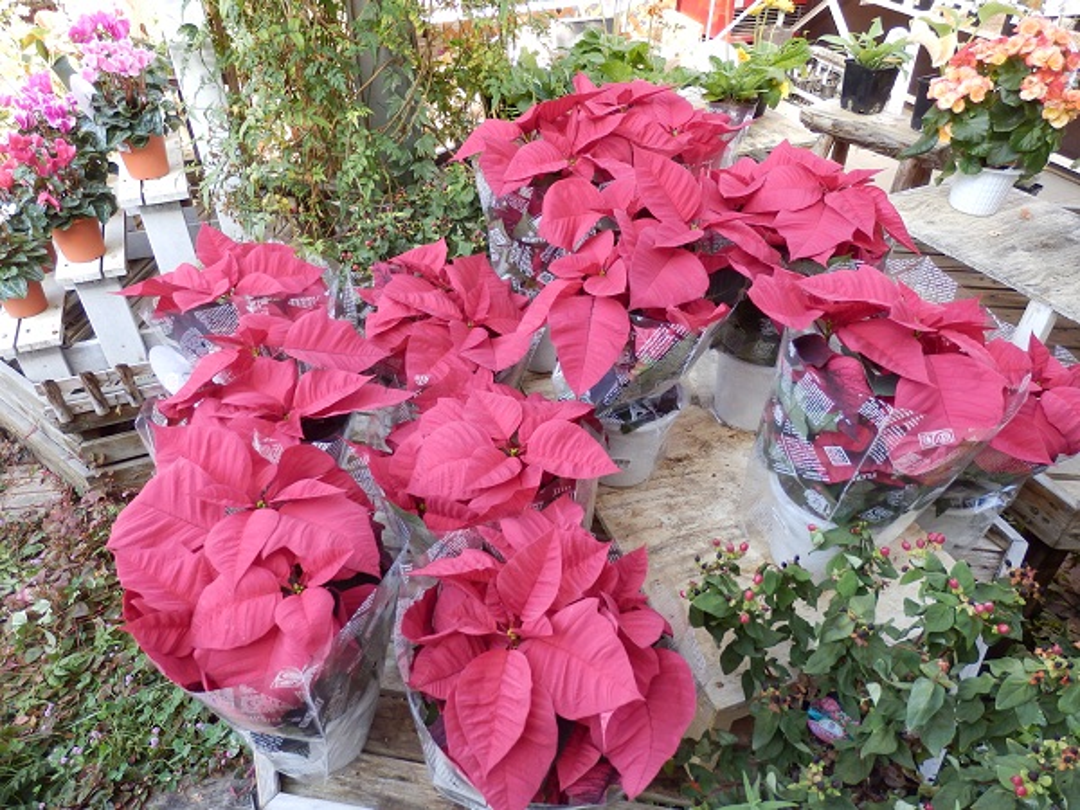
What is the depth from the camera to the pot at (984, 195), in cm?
185.0
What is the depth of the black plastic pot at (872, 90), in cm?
179.4
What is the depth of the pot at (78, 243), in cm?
194.2
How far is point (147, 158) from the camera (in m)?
1.831
